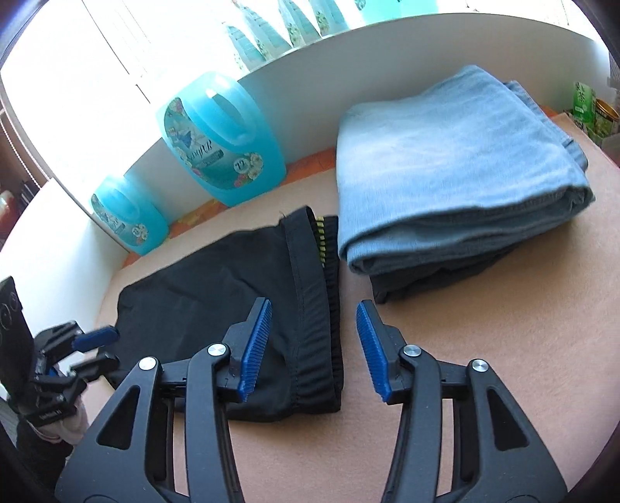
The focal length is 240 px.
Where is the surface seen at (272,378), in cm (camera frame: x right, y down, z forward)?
(-2.9, 9.8, 15.4)

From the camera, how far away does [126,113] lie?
2.370 ft

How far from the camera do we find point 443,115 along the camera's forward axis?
20.1 cm

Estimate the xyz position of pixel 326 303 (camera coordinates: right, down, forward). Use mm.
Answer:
(11, 42, 170)

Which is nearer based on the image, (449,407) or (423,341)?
(449,407)

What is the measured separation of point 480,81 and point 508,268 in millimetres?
219

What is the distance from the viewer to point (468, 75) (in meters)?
0.191

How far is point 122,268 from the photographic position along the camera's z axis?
58.8 cm

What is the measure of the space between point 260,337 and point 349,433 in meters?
0.101

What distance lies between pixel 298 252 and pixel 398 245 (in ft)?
0.300

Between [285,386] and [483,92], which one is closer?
[285,386]

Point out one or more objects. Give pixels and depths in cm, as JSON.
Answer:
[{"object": "dark folded garment", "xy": [437, 282], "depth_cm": 15.2}, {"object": "ribbed elastic waistband", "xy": [329, 301], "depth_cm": 18.2}]

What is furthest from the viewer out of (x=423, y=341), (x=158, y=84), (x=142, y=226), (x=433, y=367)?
(x=158, y=84)

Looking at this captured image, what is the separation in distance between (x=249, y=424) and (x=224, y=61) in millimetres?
628

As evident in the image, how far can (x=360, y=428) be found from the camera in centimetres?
12.0

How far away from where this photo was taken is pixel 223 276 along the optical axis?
0.265 metres

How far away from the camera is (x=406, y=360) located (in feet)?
0.227

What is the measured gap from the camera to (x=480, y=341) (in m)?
0.120
